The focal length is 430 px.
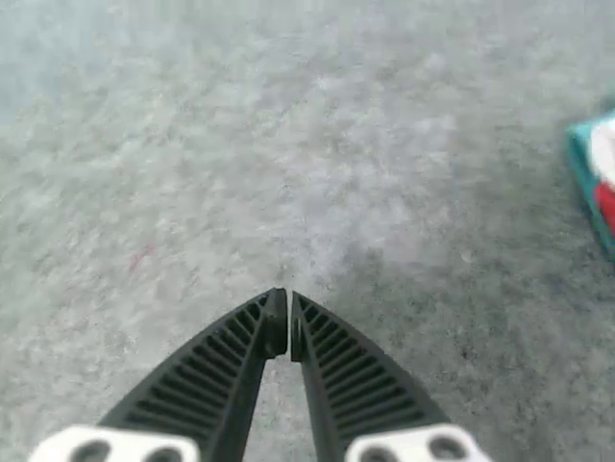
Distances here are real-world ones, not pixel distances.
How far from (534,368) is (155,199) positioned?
0.17 m

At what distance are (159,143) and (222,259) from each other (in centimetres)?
6.9

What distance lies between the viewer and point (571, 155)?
0.18m

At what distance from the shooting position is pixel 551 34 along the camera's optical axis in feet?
0.68

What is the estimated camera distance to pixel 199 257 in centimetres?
18.3

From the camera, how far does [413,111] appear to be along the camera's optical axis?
7.83 inches

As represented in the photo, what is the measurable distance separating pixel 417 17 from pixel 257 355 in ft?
0.62

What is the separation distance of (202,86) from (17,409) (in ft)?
0.53

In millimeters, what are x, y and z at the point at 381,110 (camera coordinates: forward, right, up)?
(201, 30, 56)

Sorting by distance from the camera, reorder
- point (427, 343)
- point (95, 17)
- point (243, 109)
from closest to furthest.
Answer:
1. point (427, 343)
2. point (243, 109)
3. point (95, 17)

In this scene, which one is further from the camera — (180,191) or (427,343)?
(180,191)

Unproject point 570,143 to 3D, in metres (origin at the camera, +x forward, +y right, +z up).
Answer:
(0.173, 0.101, 0.035)

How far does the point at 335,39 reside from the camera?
0.723 ft

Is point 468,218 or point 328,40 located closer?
point 468,218

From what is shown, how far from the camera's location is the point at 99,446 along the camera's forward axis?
7.2 cm

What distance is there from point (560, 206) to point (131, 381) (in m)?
0.18

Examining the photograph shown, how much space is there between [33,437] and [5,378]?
0.03m

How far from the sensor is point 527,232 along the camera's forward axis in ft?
0.56

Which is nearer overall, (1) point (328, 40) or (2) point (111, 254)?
(2) point (111, 254)

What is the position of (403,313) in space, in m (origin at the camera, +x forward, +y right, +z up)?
(0.165, 0.033, -0.031)

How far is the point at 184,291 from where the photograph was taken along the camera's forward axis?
0.18 metres

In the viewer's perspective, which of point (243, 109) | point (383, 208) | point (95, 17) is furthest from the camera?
point (95, 17)

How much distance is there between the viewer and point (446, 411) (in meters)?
0.15
